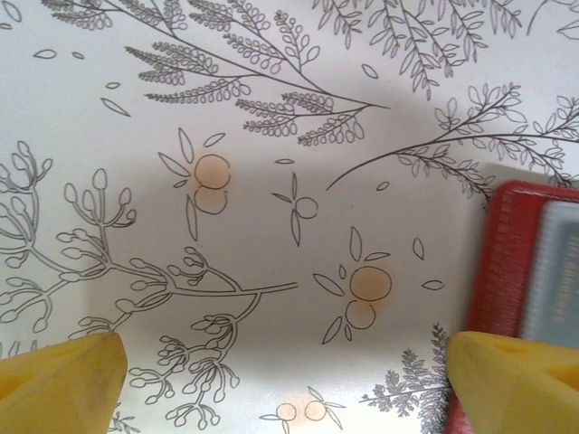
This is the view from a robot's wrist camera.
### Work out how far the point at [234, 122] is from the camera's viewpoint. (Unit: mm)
I'd estimate 103 mm.

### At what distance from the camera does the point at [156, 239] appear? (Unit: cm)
The camera is 10.4 cm from the point at [156, 239].

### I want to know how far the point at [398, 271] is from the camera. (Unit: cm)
Depth: 10.7 cm.

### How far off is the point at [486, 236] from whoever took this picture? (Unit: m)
Estimated at 0.107 m.

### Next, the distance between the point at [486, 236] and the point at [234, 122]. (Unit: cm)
Somewhere around 8.3 cm.

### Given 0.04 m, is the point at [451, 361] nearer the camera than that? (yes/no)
No

